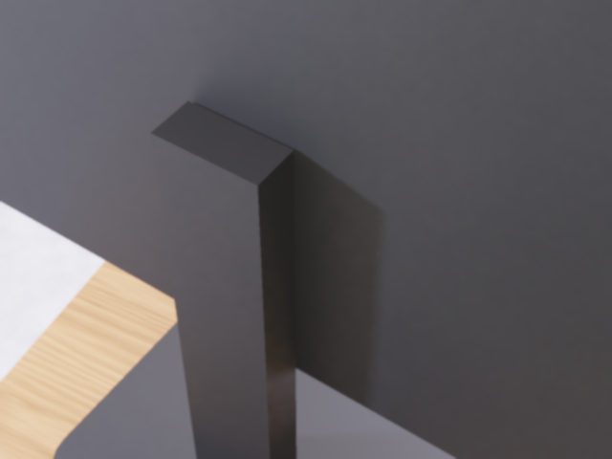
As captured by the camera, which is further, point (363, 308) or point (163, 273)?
point (163, 273)

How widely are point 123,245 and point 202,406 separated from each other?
0.10 m

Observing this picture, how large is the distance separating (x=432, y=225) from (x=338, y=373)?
137 mm

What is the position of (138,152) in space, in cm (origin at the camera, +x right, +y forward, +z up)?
(-8.0, 50.9, 3.7)

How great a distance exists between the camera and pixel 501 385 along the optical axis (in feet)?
1.50

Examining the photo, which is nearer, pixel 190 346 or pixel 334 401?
pixel 190 346

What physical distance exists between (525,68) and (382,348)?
0.614ft

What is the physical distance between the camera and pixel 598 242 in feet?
1.22

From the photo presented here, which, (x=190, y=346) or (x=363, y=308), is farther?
(x=190, y=346)

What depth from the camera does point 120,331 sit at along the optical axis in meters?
0.72

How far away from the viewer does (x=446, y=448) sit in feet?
1.69

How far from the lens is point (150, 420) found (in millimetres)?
665

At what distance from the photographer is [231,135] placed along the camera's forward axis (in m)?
0.44

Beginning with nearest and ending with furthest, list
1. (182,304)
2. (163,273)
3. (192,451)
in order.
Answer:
(182,304) < (163,273) < (192,451)

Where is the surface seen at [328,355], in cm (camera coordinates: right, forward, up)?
(1.1, 52.4, -6.2)

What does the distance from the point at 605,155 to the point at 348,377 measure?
218 millimetres

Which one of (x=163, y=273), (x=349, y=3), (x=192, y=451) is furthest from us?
(x=192, y=451)

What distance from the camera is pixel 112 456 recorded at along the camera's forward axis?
0.65 metres

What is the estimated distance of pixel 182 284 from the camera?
1.669ft

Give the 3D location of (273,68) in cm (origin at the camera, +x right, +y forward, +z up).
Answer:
(-1.3, 41.5, 6.3)

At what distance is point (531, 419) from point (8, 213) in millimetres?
1667

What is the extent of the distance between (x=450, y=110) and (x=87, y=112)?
21.0 centimetres

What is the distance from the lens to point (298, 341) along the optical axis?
53.2 centimetres
